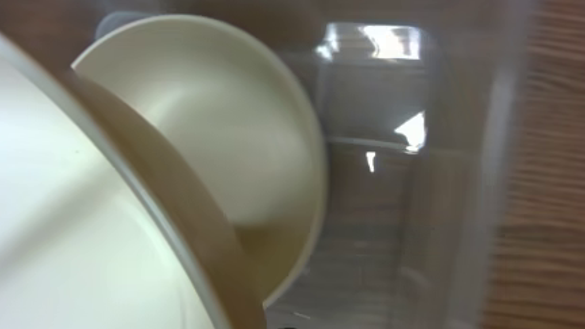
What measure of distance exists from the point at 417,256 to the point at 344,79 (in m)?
0.12

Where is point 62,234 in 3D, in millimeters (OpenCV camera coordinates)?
(-73, 22, 133)

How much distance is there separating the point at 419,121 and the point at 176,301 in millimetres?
206

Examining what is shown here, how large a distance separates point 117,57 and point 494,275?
0.26 meters

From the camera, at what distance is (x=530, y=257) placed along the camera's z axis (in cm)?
27.5

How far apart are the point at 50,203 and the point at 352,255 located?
20.7 cm

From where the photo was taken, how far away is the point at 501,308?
27.8 centimetres

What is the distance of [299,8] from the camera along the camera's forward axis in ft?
0.98

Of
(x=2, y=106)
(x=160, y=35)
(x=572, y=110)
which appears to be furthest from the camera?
(x=572, y=110)

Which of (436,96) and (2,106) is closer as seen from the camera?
(2,106)

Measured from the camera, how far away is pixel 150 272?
132mm

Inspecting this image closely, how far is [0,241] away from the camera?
0.434ft

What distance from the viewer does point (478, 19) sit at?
0.920 ft

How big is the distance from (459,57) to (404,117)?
48mm

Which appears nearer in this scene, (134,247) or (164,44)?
(134,247)

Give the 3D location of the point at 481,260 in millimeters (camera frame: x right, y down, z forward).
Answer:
(118, 61, 280)

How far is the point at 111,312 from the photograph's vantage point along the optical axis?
13.2 centimetres

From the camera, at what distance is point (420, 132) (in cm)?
28.6

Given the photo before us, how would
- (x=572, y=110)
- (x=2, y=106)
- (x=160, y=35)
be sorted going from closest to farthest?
(x=2, y=106)
(x=160, y=35)
(x=572, y=110)

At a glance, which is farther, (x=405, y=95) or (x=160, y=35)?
(x=405, y=95)

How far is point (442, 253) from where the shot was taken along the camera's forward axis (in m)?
0.28

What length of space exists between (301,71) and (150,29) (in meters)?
0.11

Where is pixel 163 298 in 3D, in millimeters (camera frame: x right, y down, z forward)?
(-40, 41, 131)
